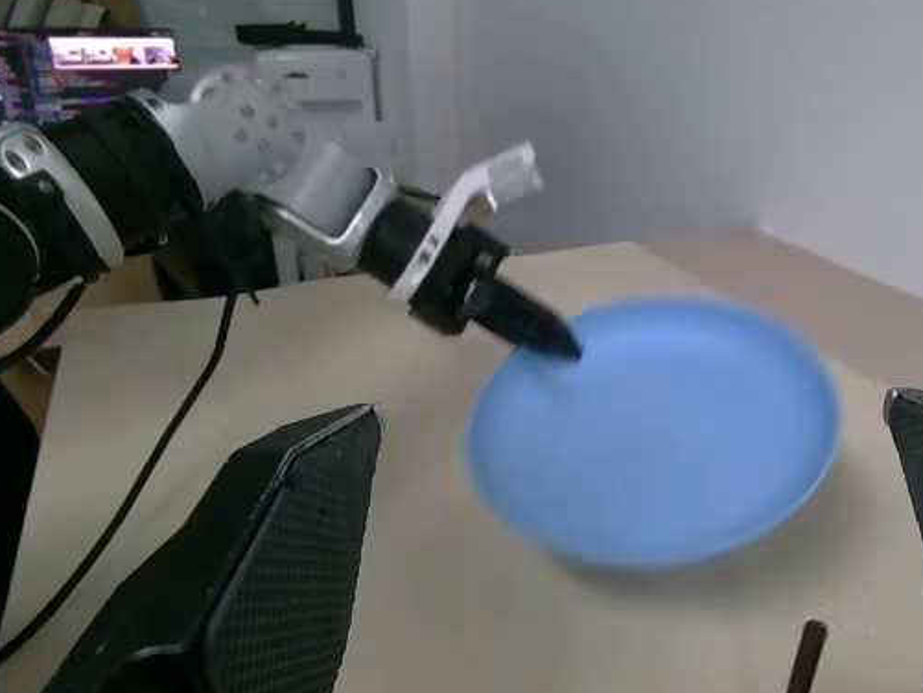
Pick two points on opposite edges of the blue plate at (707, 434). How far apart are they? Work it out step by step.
True size ≈ 19.7 cm
Opposite edges: (467, 434), (837, 434)
Apparent size = 837 - 467 = 370 px
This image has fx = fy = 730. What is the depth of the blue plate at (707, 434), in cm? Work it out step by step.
Depth = focal length · true size / apparent size = 730 · 19.7 / 370 = 38.9 cm
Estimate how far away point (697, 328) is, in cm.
45.9
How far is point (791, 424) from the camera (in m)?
0.392
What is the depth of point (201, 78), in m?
0.335
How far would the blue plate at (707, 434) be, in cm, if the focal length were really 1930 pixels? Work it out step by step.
Depth = focal length · true size / apparent size = 1930 · 19.7 / 370 = 102.8 cm
